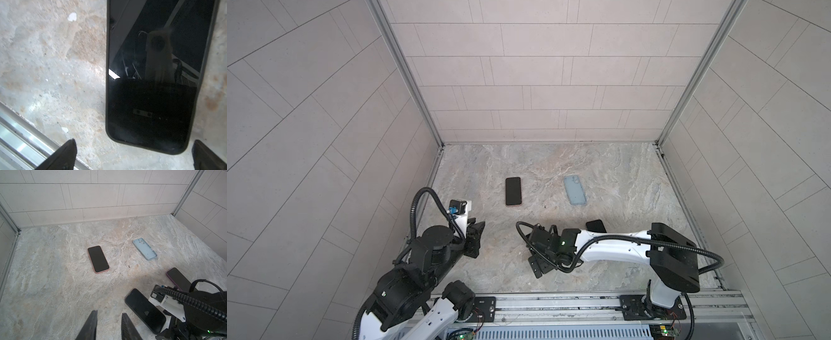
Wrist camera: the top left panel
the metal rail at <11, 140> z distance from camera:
0.154 meters.
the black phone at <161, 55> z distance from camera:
0.098 meters.
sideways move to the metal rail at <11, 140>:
Left: 0.151 meters.
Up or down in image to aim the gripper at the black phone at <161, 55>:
Up.
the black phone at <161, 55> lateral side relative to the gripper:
Right.
